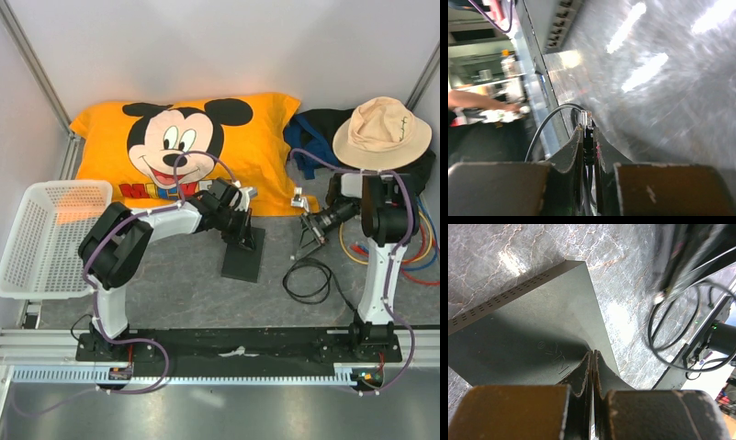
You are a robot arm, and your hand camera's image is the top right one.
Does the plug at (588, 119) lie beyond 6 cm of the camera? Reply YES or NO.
YES
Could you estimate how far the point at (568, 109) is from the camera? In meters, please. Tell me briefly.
The point at (568, 109) lies at roughly 0.270 m from the camera.
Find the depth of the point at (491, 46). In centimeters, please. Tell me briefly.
Measured from the camera, the point at (491, 46) is 424.3 cm away.
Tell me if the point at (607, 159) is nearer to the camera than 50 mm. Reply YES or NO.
NO
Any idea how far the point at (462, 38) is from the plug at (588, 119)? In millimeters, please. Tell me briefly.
The distance separating the point at (462, 38) and the plug at (588, 119) is roughly 5165 mm.
